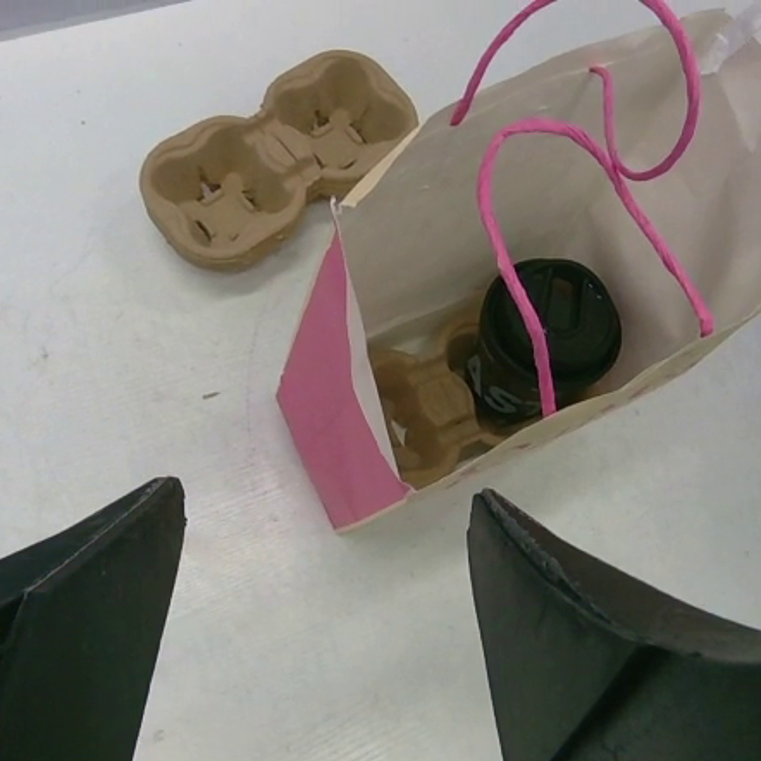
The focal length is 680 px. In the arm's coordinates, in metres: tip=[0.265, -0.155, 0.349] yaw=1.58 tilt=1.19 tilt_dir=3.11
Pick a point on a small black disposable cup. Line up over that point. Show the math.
Small black disposable cup: pixel (574, 302)
Where the gripper would land: (290, 590)
Error right in the picture ≈ 0.164 m
Error up in the picture ≈ 0.166 m
Picture right, in the arm's axes = (cos(yaw), sin(yaw)) = (cos(1.58), sin(1.58)) = (-0.009, 1.000)
Picture up, in the arm's axes = (-sin(yaw), cos(yaw)) = (-1.000, -0.009)
Move = error right × picture right + error up × picture up = 0.164 × (-0.009, 1.000) + 0.166 × (-1.000, -0.009) = (-0.167, 0.163) m
Target = tip + move = (0.265, -0.155) + (-0.167, 0.163) = (0.098, 0.008) m
Length of the move = √((-0.167)² + 0.163²) = 0.233 m
Lined up already (within 0.02 m)? 0.233 ≥ 0.02, so no
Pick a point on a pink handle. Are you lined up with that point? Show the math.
Pink handle: pixel (581, 136)
Where the gripper would land: (290, 590)
Error right in the picture ≈ 0.095 m
Error up in the picture ≈ 0.147 m
Picture right, in the arm's axes = (cos(yaw), sin(yaw)) = (cos(1.58), sin(1.58)) = (-0.009, 1.000)
Picture up, in the arm's axes = (-sin(yaw), cos(yaw)) = (-1.000, -0.009)
Move = error right × picture right + error up × picture up = 0.095 × (-0.009, 1.000) + 0.147 × (-1.000, -0.009) = (-0.148, 0.094) m
Target = tip + move = (0.265, -0.155) + (-0.148, 0.094) = (0.117, -0.061) m
Length of the move = √((-0.148)² + 0.094²) = 0.175 m
Lined up (within 0.02 m)? 0.175 ≥ 0.02, so no
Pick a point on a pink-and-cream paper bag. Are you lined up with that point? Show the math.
Pink-and-cream paper bag: pixel (730, 210)
Where the gripper would land: (290, 590)
Error right in the picture ≈ 0.193 m
Error up in the picture ≈ 0.160 m
Picture right, in the arm's axes = (cos(yaw), sin(yaw)) = (cos(1.58), sin(1.58)) = (-0.009, 1.000)
Picture up, in the arm's axes = (-sin(yaw), cos(yaw)) = (-1.000, -0.009)
Move = error right × picture right + error up × picture up = 0.193 × (-0.009, 1.000) + 0.160 × (-1.000, -0.009) = (-0.162, 0.192) m
Target = tip + move = (0.265, -0.155) + (-0.162, 0.192) = (0.103, 0.037) m
Length of the move = √((-0.162)² + 0.192²) = 0.251 m
Lined up (within 0.02 m)? 0.251 ≥ 0.02, so no
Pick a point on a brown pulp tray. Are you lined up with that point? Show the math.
Brown pulp tray: pixel (229, 185)
Where the gripper would land: (290, 590)
Error right in the picture ≈ -0.058 m
Error up in the picture ≈ 0.301 m
Picture right, in the arm's axes = (cos(yaw), sin(yaw)) = (cos(1.58), sin(1.58)) = (-0.009, 1.000)
Picture up, in the arm's axes = (-sin(yaw), cos(yaw)) = (-1.000, -0.009)
Move = error right × picture right + error up × picture up = -0.058 × (-0.009, 1.000) + 0.301 × (-1.000, -0.009) = (-0.300, -0.061) m
Target = tip + move = (0.265, -0.155) + (-0.300, -0.061) = (-0.035, -0.216) m
Length of the move = √((-0.300)² + (-0.061)²) = 0.306 m
Lined up (within 0.02 m)? 0.306 ≥ 0.02, so no
